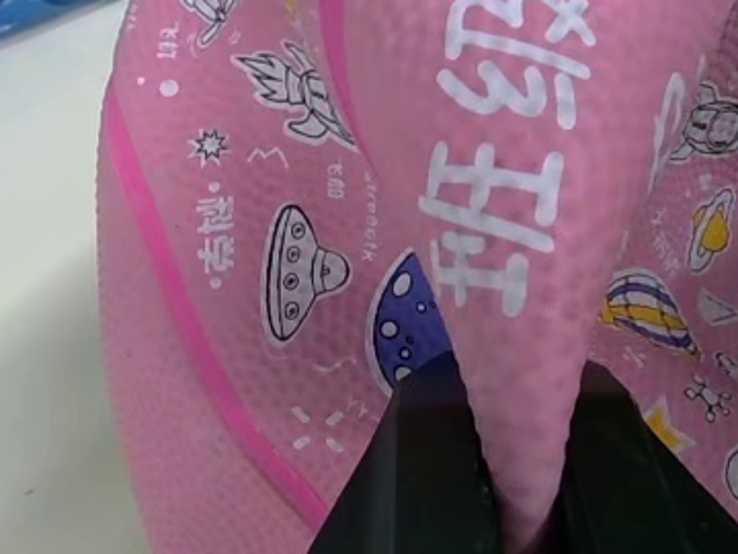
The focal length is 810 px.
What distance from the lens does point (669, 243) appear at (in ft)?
0.464

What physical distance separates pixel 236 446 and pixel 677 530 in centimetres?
7.1

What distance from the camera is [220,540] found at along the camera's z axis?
115mm

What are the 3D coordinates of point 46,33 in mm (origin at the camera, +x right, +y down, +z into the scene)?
(-162, -122, 417)

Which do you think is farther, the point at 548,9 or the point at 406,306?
the point at 406,306

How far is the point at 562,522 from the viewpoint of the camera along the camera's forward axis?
6.2 cm

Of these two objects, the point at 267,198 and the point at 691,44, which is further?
the point at 267,198

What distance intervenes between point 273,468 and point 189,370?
21mm

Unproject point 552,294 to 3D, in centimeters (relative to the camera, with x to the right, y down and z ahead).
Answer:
(1.4, 0.1, 6.2)

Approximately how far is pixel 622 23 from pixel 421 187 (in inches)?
0.85

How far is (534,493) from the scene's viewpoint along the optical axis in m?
0.063

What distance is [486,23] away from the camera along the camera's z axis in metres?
0.067

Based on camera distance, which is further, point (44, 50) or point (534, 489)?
point (44, 50)

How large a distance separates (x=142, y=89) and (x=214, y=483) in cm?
6.7

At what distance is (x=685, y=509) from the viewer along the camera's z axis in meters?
0.060

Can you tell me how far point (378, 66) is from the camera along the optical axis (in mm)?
73

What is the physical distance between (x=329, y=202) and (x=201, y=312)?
26 millimetres

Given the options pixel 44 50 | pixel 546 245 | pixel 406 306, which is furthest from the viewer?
pixel 44 50

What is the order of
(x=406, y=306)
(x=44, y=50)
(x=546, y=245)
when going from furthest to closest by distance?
(x=44, y=50)
(x=406, y=306)
(x=546, y=245)

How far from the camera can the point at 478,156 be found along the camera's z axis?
6.5cm

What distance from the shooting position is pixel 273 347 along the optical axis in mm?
120

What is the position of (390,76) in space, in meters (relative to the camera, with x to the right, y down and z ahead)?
(0.002, -0.017, 0.071)

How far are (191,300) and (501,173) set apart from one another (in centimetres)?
7.3
